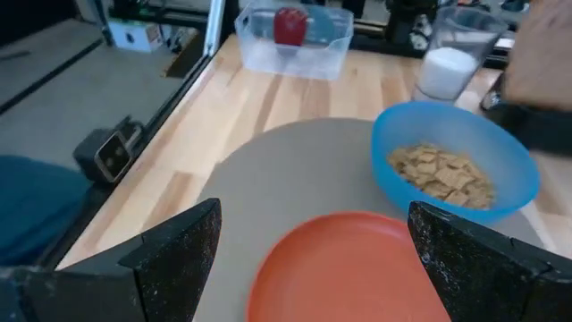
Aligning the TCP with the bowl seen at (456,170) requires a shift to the right.
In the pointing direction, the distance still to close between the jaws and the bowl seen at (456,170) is 21.6 centimetres.
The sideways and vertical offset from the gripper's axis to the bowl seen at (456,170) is 18.1 centimetres to the right and 7.0 centimetres down.
